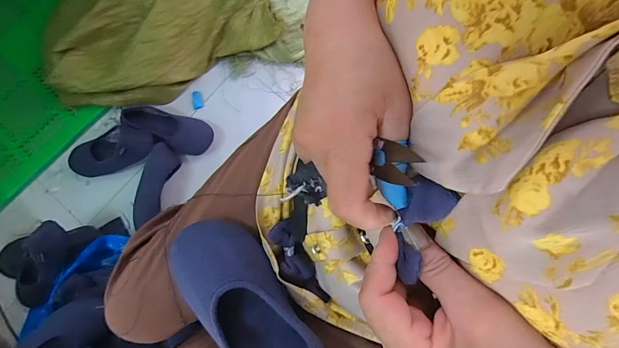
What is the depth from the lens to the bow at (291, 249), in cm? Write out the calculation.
Edge pixels: (278, 222), (306, 280)
Physical span parallel to the image plane ≈ 7.3 cm
Apparent span = √((306 − 278)² + (280 − 222)²) = 64 px
Focal length ≈ 330 px
Depth = focal length × physical span ÷ apparent span = 330 × 7.3 ÷ 64 = 37.6 cm
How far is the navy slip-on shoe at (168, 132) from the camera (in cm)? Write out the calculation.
Edge pixels: (120, 118), (212, 142)
Physical span parallel to the image plane ≈ 24.8 cm
Apparent span = √((212 − 120)² + (142 − 118)²) = 95 px
Depth = focal length × physical span ÷ apparent span = 330 × 24.8 ÷ 95 = 86.1 cm
